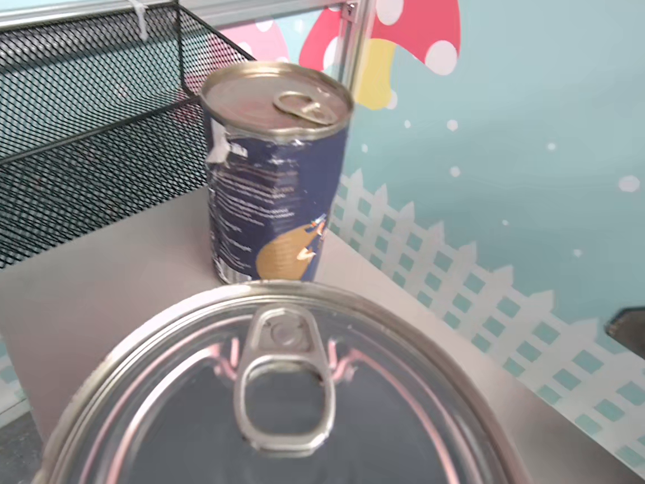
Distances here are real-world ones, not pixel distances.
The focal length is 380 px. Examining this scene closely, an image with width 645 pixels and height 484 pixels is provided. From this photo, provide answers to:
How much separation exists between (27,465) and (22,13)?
47.7 cm

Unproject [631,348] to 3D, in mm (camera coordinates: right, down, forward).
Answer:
(141, 47, 188)

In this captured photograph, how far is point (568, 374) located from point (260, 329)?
678mm

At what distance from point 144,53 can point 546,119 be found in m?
0.473

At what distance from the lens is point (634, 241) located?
0.491 metres

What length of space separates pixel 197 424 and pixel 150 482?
0.011 meters

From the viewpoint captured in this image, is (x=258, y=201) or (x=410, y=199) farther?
(x=410, y=199)

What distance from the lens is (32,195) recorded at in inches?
8.61

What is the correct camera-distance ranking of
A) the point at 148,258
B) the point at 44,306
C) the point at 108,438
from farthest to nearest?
the point at 148,258 → the point at 44,306 → the point at 108,438

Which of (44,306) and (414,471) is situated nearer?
(414,471)

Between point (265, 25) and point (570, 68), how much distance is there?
1.205 feet

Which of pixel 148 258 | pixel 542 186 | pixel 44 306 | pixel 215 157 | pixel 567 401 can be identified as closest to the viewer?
pixel 215 157

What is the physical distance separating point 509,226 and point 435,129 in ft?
0.564

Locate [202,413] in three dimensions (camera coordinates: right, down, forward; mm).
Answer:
(-23, 30, 67)

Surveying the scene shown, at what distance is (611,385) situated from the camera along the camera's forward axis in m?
0.576

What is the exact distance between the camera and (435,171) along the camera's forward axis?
2.070ft

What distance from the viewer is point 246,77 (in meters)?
0.195

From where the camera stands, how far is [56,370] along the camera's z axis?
0.175m

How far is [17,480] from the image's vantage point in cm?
41.0

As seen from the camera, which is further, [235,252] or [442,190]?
[442,190]

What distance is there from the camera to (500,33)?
50.3 cm

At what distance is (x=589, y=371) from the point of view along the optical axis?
58.9 centimetres

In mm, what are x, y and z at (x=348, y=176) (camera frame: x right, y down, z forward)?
(47, -118, 762)
